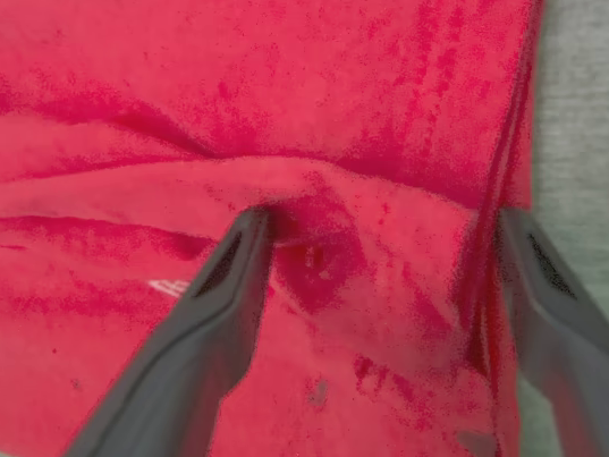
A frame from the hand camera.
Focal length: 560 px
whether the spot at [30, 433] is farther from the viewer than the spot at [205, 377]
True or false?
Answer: true
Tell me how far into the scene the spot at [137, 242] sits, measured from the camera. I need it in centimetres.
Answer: The camera sees the spot at [137, 242] at a depth of 14.7 centimeters.
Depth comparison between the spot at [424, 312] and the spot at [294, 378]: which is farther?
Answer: Ranking the spot at [424, 312] and the spot at [294, 378] by depth, the farther comes out as the spot at [294, 378].
